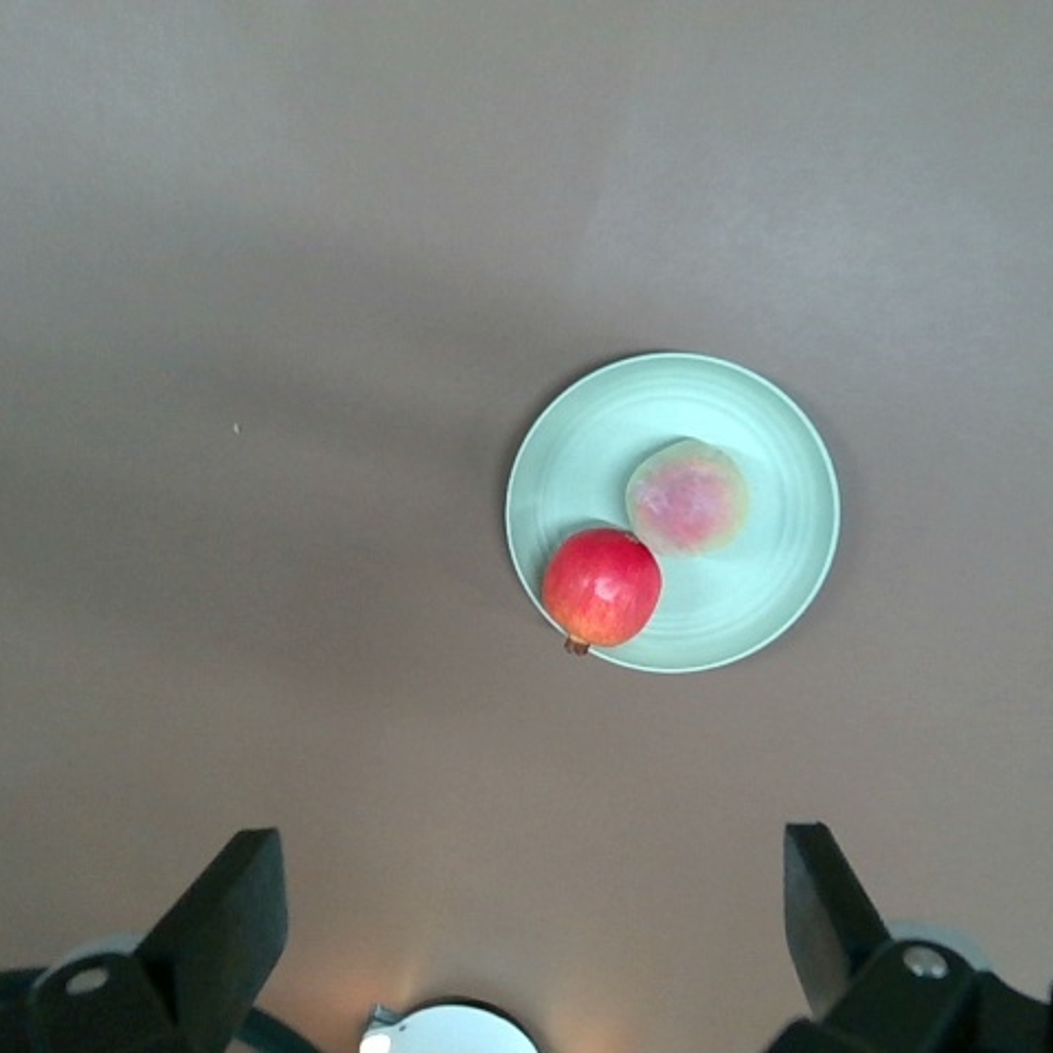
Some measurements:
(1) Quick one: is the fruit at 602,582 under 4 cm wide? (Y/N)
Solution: N
